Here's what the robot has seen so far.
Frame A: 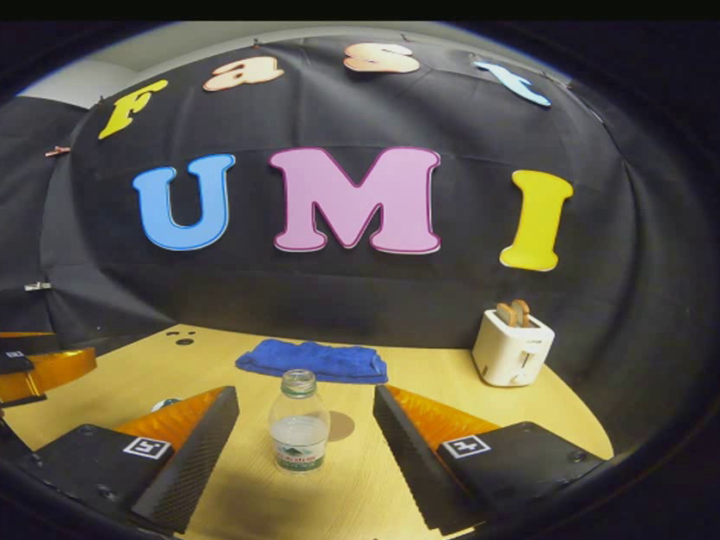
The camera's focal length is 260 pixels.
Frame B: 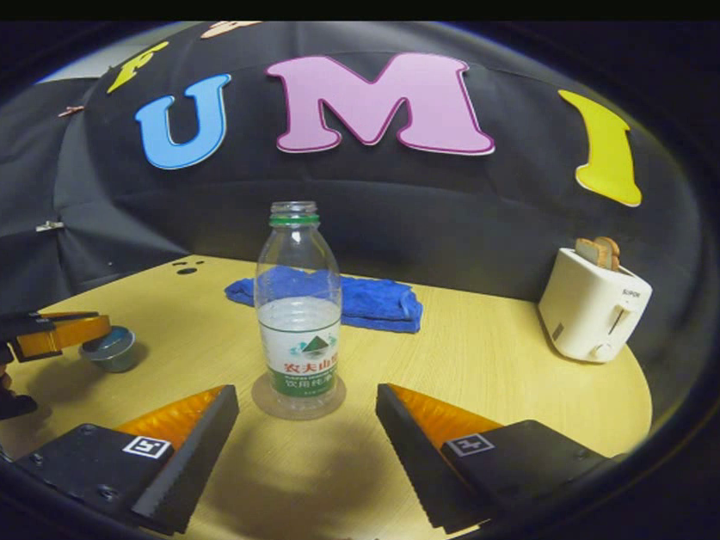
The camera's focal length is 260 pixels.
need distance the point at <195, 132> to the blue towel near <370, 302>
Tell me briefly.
Close to 22.2 inches.
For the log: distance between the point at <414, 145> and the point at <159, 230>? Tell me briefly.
Roughly 25.9 inches.
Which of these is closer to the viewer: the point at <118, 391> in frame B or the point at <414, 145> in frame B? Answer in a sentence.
I'd say the point at <118, 391> in frame B.
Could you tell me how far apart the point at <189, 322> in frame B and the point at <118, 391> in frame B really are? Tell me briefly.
Looks like 7.3 inches.
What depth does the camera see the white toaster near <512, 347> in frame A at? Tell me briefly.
18.8 inches or so.
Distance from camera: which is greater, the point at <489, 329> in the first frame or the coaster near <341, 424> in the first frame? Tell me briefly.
The point at <489, 329> in the first frame, by depth.
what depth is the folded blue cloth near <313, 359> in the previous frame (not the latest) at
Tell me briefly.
23.5 inches.
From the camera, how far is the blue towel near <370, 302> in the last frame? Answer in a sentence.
It's about 16.0 inches away.
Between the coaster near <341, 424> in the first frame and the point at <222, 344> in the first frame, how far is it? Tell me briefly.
~18.9 inches
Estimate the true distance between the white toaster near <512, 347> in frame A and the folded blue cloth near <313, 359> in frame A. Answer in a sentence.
That's roughly 19.2 inches.
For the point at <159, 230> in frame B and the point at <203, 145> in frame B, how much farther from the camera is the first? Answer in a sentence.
The gap is 4.2 inches.
